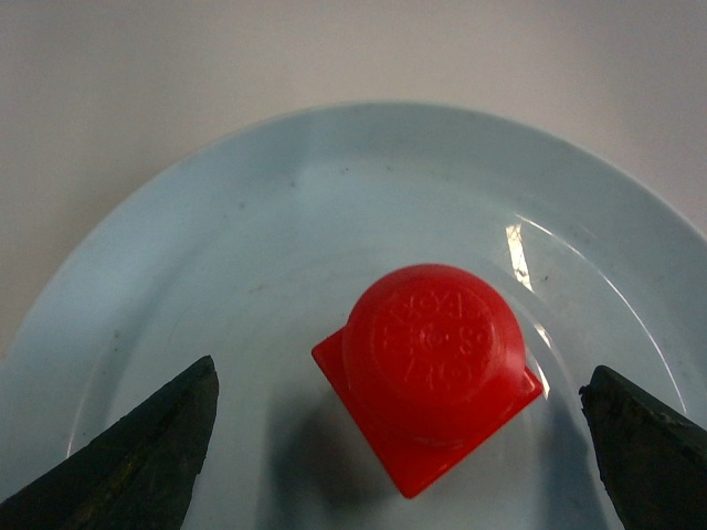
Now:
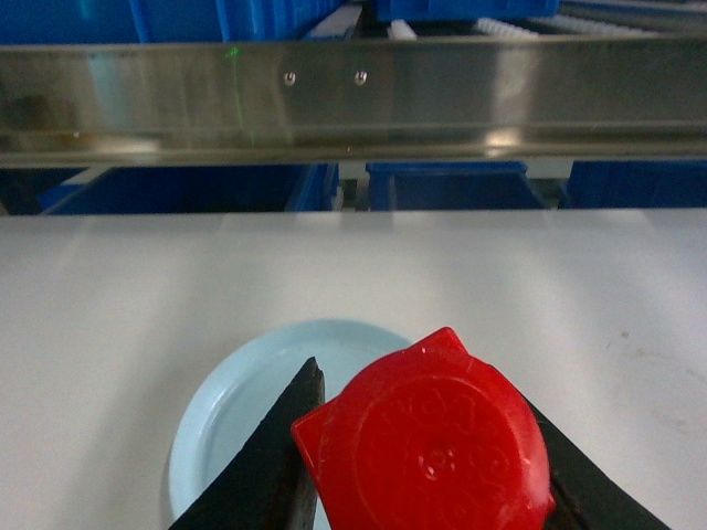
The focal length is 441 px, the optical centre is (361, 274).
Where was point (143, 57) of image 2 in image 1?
out of view
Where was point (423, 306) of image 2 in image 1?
[537, 65]
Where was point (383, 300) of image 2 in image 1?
[448, 60]
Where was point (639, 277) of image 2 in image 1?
out of view
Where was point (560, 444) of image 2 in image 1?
on the gripper
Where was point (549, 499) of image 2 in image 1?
on the gripper
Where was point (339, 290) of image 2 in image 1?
[349, 48]
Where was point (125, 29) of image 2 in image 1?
out of view
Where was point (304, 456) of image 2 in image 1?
on the gripper
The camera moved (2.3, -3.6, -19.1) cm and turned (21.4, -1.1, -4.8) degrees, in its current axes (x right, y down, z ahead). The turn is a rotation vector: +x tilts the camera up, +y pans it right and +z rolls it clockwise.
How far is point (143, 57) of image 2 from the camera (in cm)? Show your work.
Same point in image 1: out of view, so can't triangulate
Depth by eye ≈ 32.3 cm
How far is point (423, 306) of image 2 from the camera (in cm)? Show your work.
Same point in image 1: (537, 65)
Lens distortion: small
Corrected for the turn = (537, 65) rotated by (-21.4, 1.1, 4.8) degrees = (540, 257)
Parallax in x = 540 - 423 = 117 px
Pixels from centre = 540 - 361 = 179 px
Depth = (focal length × move right - pixels from centre × move ahead) / parallax = (441 × 2.3 - 179 × (-19.1)) / 117 = (1014.3 - (-3418.9)) / 117 = 4433.2 / 117 = 37.9 cm
